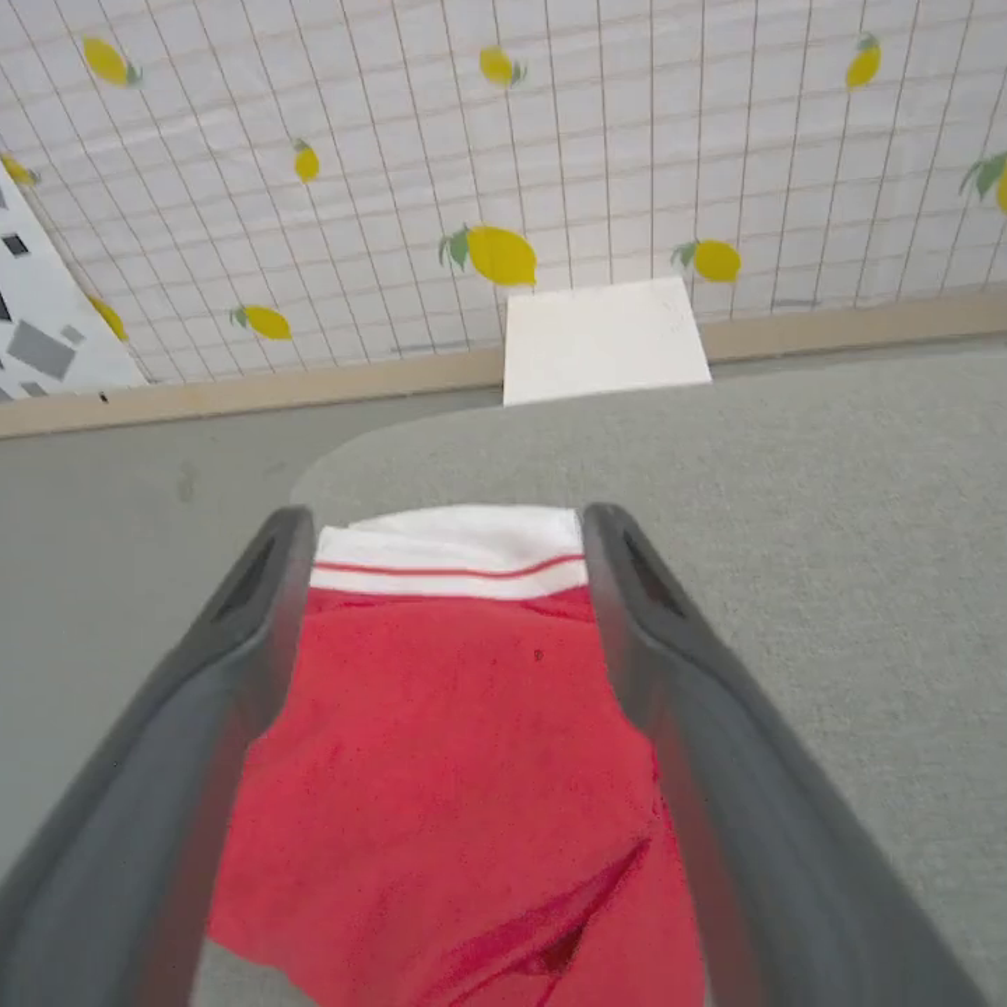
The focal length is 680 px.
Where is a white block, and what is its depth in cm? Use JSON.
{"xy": [599, 340], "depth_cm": 77.8}
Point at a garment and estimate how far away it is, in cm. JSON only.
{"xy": [451, 872], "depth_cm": 19.2}
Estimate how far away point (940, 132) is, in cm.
68.1
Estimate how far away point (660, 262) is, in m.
0.82
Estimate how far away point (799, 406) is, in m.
0.36
